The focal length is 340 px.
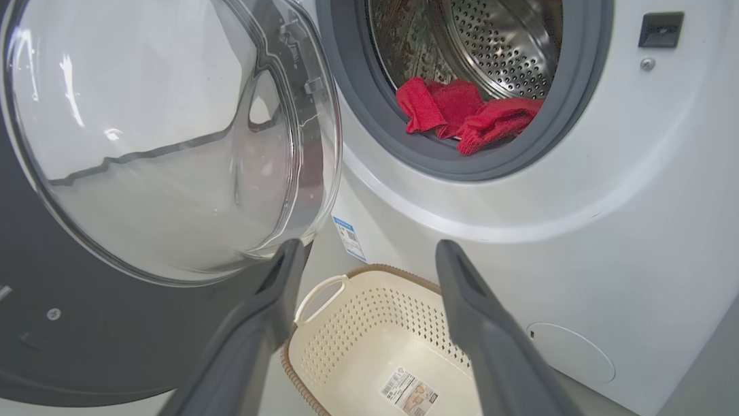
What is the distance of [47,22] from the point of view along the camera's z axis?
15.9cm

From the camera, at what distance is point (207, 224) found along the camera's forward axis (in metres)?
0.23

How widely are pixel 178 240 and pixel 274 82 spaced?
0.14m

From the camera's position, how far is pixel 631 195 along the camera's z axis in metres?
0.26

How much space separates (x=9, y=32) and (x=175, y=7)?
0.09 meters

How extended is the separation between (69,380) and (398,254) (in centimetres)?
45.8

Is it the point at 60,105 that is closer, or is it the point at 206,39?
the point at 60,105

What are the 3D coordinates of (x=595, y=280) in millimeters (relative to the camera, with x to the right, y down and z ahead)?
(219, 71, 328)

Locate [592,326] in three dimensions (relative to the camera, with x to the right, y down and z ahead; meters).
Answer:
(0.240, 0.127, 0.364)

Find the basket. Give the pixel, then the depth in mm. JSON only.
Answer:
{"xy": [365, 318], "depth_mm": 584}

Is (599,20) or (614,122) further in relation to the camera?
(614,122)

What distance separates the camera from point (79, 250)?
186 millimetres

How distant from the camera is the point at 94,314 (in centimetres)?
19.4

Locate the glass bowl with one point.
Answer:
(147,120)

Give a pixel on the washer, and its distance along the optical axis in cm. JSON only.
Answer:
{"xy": [671, 222], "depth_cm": 24.7}

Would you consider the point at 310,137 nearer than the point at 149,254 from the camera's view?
No

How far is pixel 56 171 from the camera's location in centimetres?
17.1

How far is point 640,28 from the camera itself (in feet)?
0.69

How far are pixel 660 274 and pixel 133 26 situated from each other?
42.5 cm

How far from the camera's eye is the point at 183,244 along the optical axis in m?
0.23
